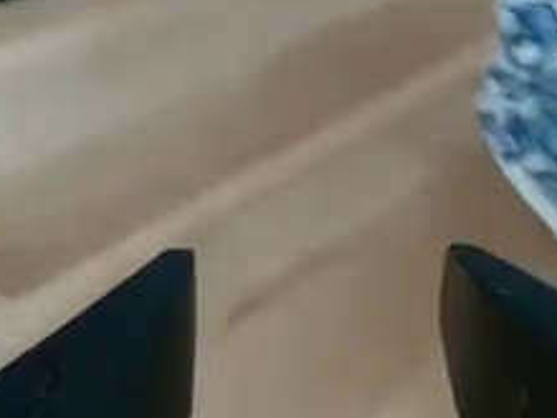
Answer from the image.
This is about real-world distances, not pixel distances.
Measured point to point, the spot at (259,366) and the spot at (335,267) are 4.8 centimeters apart.
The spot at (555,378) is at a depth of 7.5 centimeters.
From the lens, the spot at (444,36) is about 39.3 centimeters away.
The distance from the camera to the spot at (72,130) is 30.6 centimeters.
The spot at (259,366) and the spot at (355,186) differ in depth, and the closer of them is the spot at (259,366).
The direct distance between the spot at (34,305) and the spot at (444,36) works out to 24.0 centimeters.
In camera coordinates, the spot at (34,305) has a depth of 24.5 centimeters.
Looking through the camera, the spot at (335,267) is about 27.4 centimeters away.
